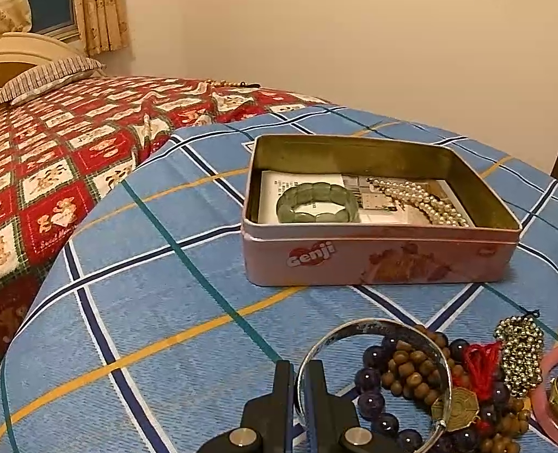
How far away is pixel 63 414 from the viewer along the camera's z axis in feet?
0.404

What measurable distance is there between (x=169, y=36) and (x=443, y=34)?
187.7cm

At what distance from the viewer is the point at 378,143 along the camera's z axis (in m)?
0.310

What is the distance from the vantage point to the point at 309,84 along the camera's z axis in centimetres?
160.2

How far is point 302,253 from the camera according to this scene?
19.9 centimetres

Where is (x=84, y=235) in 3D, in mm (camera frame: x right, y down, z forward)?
(-165, 1, 251)

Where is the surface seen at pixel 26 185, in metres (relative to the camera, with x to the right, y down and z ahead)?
(-0.345, -0.074, 0.363)

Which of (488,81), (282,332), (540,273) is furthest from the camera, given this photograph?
(488,81)

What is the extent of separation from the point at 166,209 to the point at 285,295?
0.137 metres

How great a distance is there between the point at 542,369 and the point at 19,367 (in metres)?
0.320

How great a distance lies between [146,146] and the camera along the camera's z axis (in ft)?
1.374

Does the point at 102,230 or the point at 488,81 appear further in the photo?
the point at 488,81

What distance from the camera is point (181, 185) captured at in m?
0.310

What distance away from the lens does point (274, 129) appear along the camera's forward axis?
420mm

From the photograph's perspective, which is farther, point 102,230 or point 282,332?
point 102,230

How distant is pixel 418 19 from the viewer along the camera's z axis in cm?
108.3

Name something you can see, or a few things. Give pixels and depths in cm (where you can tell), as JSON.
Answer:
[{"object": "silver bangle", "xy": [379, 328]}, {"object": "pink tin", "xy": [379, 258], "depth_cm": 20.1}, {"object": "green bracelet", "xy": [317, 203]}]

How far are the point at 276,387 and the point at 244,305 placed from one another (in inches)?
4.03
